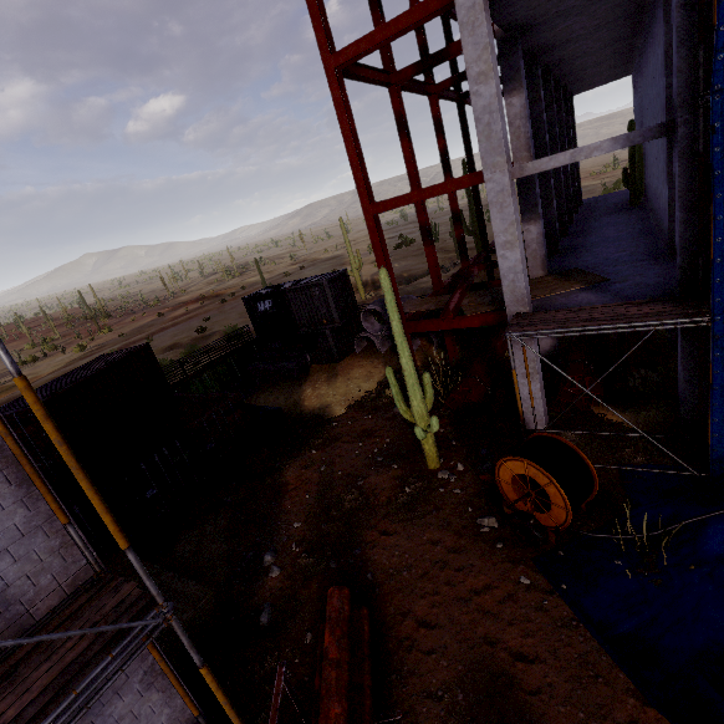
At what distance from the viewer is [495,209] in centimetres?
1044

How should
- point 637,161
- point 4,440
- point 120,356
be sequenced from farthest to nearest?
point 637,161 > point 120,356 > point 4,440

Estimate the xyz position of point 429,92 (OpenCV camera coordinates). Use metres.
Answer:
(2.89, -11.41, 16.66)

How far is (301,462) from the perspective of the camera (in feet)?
47.9

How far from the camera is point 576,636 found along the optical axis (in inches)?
277

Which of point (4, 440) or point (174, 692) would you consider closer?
point (4, 440)

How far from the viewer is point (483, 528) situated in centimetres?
971

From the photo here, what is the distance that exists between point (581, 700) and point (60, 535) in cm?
800

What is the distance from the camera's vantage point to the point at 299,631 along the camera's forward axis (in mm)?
8696

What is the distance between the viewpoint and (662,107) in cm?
1176

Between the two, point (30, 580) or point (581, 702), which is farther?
point (581, 702)

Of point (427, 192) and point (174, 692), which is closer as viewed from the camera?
point (174, 692)

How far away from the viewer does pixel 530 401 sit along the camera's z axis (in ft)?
39.9

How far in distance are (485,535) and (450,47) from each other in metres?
14.7

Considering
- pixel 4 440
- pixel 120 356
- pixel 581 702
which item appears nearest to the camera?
pixel 4 440

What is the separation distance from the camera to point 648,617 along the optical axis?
6.94 metres

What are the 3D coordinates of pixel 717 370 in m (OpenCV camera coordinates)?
(7.35, 0.17, 8.08)

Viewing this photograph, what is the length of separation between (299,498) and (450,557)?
5.53 meters

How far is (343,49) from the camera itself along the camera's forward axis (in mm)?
10664

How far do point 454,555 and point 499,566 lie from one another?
103cm

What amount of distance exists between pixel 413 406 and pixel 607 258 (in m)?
9.66

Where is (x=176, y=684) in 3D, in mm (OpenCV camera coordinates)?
(-2836, 4937, 6211)

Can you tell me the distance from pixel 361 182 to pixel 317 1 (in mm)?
4693
